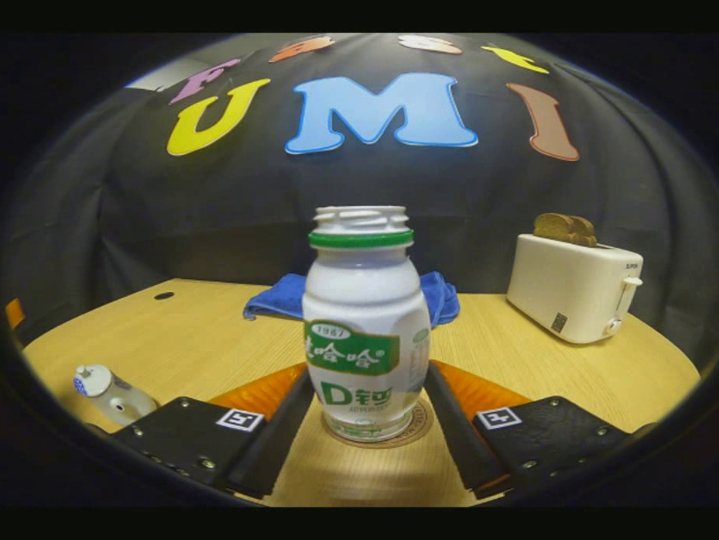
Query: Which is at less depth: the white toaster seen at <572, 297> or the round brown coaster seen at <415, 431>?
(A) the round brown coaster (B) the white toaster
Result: A
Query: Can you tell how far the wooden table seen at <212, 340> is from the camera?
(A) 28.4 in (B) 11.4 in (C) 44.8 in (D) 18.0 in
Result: B
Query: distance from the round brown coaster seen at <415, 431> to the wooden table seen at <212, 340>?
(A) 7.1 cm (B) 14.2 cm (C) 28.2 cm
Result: C
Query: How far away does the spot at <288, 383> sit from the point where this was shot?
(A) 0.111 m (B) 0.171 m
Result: A
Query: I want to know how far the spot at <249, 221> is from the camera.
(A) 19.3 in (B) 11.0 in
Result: A
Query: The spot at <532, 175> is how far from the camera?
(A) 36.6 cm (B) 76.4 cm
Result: A
